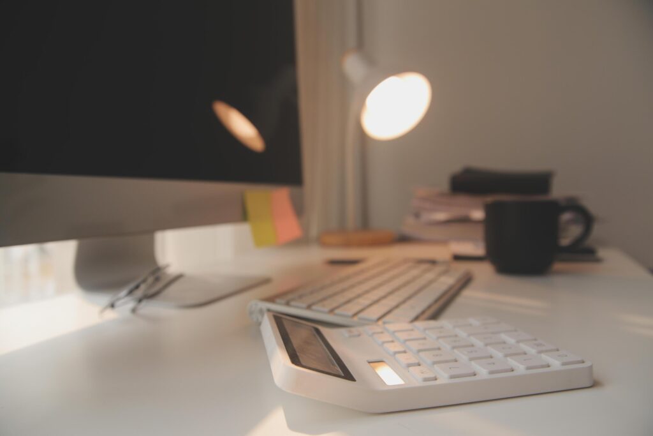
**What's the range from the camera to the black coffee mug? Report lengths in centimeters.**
53.0 cm.

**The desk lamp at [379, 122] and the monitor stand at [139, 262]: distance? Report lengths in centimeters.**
48.0 cm.

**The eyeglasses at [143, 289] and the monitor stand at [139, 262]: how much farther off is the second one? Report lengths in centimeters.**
7.9 cm.

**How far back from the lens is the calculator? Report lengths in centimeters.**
28.5 cm.

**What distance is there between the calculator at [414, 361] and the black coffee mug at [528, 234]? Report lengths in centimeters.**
30.1 cm.

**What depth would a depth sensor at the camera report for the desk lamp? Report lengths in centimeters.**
86.0 cm.

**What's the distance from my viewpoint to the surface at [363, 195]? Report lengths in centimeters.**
118.1 cm.

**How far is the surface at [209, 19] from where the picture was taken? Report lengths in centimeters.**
52.5 cm.

